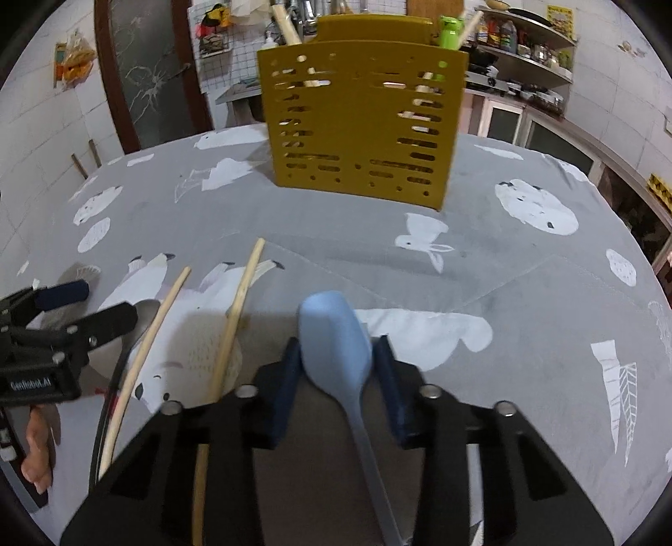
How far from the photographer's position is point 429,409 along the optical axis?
0.07 metres

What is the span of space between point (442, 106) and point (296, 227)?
5.38 inches

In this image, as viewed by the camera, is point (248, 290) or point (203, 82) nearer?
point (248, 290)

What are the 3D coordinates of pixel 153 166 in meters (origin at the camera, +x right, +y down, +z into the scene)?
(-0.293, -0.175, 0.309)

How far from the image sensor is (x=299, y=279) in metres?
0.15

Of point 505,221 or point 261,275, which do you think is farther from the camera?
point 505,221

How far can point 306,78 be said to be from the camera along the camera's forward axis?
0.476 feet

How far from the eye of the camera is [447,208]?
7.65 inches

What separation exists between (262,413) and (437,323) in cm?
9.8

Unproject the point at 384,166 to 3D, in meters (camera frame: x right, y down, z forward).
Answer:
(0.037, -0.085, 0.186)

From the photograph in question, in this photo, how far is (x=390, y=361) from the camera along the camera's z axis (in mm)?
97

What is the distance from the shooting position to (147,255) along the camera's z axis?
17.6cm

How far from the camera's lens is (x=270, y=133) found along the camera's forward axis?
18.9 centimetres

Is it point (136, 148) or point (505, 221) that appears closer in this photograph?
point (505, 221)

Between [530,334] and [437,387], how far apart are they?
0.294 feet

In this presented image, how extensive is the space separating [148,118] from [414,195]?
1.72 meters

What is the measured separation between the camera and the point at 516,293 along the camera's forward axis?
13.7 cm

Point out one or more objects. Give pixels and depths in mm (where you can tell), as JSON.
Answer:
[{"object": "green frog-topped fork", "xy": [448, 31]}, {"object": "yellow slotted utensil holder", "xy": [360, 122], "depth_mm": 164}, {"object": "blue spoon", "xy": [336, 340], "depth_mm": 116}]
